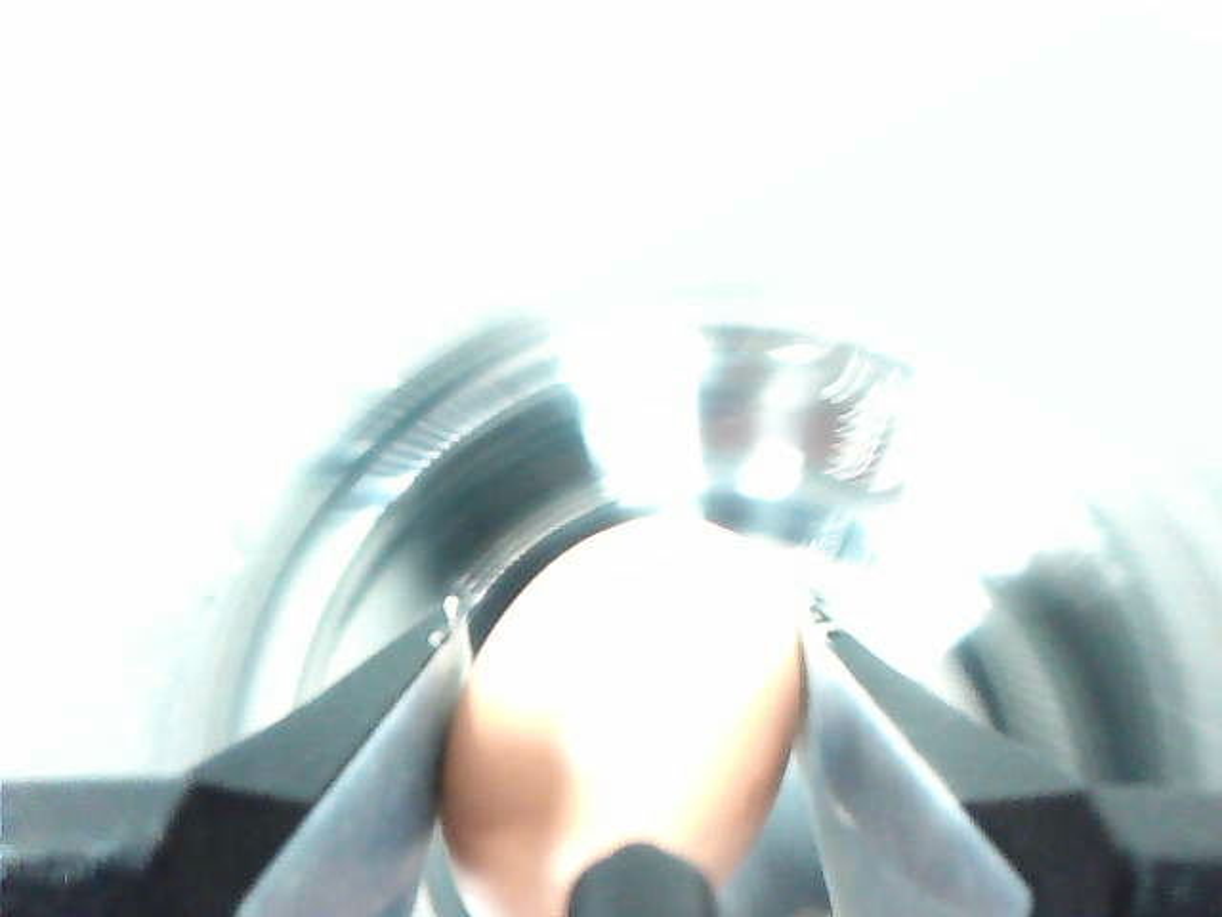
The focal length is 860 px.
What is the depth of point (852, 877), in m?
0.11
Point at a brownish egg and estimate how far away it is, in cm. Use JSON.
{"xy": [631, 707], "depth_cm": 10.5}
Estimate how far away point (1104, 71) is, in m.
0.41
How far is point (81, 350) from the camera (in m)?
0.39
